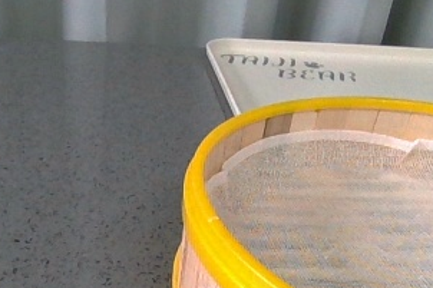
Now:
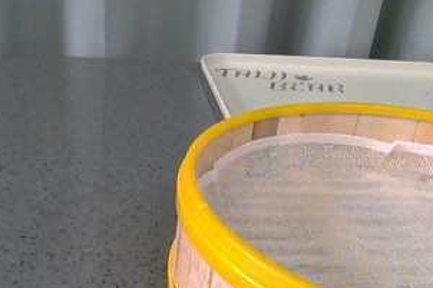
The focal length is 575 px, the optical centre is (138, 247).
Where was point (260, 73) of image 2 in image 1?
[268, 60]
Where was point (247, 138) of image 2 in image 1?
[258, 135]
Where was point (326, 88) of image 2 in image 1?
[337, 76]
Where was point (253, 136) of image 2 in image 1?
[264, 134]
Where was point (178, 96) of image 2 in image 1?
[182, 85]
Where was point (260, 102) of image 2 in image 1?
[269, 92]
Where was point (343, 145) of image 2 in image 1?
[360, 143]
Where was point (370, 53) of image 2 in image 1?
[383, 38]
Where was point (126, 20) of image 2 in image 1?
[128, 3]
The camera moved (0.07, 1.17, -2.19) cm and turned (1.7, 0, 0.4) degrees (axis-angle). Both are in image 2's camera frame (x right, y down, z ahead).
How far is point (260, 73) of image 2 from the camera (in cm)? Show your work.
Same point in image 1: (268, 60)
Lens distortion: small
Corrected for the turn = (268, 60) rotated by (-1.7, 0, -0.4) degrees = (266, 78)
Parallax in x = 266 - 260 = 6 px, too small to triangulate
Estimated depth ~ 63.5 cm
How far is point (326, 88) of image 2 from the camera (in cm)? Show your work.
Same point in image 1: (337, 76)
Lens distortion: small
Corrected for the turn = (337, 76) rotated by (-1.7, 0, -0.4) degrees = (334, 93)
Parallax in x = 334 - 326 = 8 px, too small to triangulate
Estimated depth ~ 60.6 cm
